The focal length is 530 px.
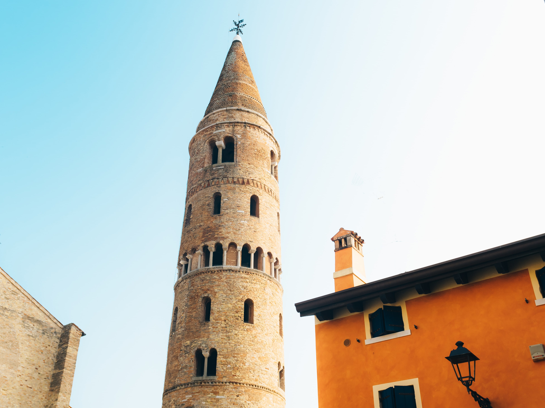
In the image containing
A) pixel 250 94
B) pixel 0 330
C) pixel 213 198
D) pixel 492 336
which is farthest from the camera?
pixel 250 94

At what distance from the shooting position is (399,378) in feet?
37.1

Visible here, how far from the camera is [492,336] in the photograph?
10.6 m

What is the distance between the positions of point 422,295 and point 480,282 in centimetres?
128

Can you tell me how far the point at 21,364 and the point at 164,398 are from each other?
573cm

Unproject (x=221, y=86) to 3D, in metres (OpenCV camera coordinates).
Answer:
(-2.98, -6.76, 30.45)

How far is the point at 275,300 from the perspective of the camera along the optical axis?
22.9 m

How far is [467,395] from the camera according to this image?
404 inches

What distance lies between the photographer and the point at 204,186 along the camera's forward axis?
25.2m

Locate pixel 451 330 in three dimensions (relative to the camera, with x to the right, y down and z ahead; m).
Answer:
(3.77, 2.69, 11.18)

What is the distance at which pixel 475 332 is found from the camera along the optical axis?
427 inches

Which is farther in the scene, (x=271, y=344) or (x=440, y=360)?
(x=271, y=344)

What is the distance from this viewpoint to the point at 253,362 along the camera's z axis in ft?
66.7

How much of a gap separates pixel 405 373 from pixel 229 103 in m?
20.0

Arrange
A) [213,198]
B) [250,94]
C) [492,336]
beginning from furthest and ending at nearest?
[250,94] > [213,198] > [492,336]

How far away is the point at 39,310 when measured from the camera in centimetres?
2157

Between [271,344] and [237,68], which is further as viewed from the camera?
[237,68]

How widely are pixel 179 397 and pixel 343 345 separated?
965 centimetres

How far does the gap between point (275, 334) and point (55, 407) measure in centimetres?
911

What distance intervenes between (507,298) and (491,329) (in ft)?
2.41

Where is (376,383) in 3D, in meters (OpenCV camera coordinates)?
(2.30, 3.99, 11.57)

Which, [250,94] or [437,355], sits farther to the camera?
[250,94]

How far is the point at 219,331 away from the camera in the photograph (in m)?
20.6
